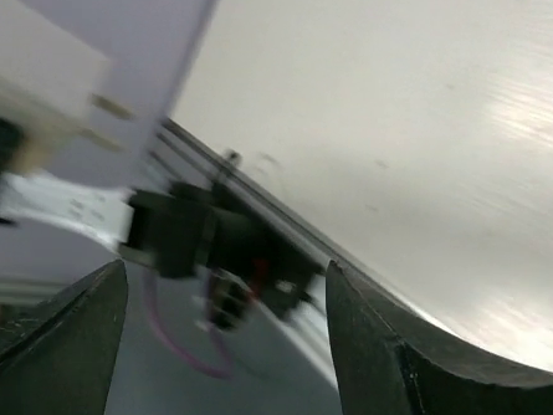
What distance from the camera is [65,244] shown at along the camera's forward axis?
72.0 centimetres

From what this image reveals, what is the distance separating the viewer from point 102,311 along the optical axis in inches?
4.77

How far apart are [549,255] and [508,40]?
0.546 feet

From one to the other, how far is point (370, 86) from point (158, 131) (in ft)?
1.26

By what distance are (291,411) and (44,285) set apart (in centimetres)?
45.5

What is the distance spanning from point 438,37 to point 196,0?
1.285ft

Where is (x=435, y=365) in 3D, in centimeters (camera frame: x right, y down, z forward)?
(2.4, 2.4, 7.4)

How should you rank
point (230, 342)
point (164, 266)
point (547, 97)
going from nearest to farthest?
point (547, 97)
point (164, 266)
point (230, 342)

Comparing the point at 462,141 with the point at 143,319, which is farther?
the point at 143,319

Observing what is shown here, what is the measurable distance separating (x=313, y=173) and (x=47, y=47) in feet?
1.26

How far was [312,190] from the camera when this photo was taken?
1.641 ft

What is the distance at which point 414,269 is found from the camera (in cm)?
40.4

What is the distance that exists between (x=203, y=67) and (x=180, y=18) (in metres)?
0.08

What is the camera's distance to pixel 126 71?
26.56 inches

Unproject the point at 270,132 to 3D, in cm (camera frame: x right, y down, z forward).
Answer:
(-0.8, -8.6, 56.4)

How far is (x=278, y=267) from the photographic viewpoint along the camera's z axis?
1.639ft

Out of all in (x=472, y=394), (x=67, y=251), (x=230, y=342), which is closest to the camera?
(x=472, y=394)

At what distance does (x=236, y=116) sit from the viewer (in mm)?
615

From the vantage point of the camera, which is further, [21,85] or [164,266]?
[164,266]

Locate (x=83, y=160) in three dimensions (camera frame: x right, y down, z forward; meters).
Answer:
(-0.281, -0.068, 0.695)

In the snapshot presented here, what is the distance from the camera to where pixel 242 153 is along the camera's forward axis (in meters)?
0.59

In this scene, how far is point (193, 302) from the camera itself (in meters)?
0.61

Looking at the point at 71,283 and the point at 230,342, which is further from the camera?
the point at 71,283
